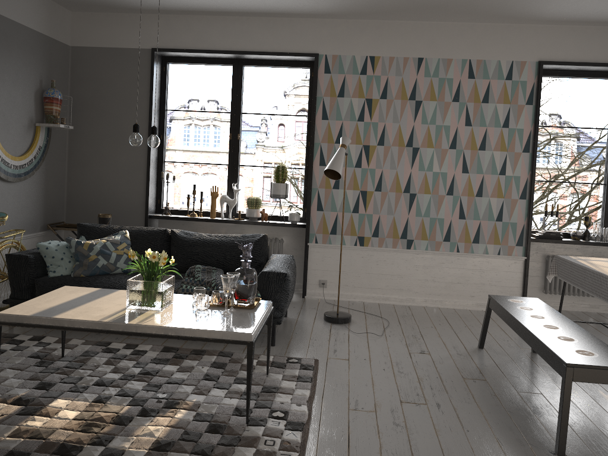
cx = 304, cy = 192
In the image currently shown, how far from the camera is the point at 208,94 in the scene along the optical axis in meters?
37.1

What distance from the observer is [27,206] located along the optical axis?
5216 mm

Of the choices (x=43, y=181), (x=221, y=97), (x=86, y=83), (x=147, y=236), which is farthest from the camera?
(x=221, y=97)

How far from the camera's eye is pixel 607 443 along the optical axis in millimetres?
2826

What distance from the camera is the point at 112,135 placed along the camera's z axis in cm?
584

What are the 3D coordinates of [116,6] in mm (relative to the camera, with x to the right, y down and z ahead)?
(-1971, -1955, 5526)

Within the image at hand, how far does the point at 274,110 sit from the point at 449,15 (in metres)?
31.9

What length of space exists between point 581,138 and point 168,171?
28.4 m

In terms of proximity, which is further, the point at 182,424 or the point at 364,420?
the point at 364,420

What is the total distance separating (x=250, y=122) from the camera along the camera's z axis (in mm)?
36898

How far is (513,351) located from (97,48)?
16.9ft

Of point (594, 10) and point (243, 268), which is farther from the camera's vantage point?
point (594, 10)

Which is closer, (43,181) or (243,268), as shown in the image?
(243,268)

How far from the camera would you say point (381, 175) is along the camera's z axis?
18.4 feet

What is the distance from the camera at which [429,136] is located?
554 cm

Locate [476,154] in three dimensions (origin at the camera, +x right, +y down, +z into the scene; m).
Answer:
(1.81, -0.39, 5.51)

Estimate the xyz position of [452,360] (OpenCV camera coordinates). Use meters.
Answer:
(1.12, 1.27, 3.97)

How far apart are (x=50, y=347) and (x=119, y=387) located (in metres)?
0.93

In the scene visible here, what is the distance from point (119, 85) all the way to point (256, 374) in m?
3.75

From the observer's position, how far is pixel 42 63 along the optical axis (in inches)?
210

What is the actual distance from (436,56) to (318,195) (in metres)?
1.91

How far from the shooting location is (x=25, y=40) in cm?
505

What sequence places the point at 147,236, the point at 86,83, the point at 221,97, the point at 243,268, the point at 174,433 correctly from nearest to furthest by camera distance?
the point at 174,433
the point at 243,268
the point at 147,236
the point at 86,83
the point at 221,97
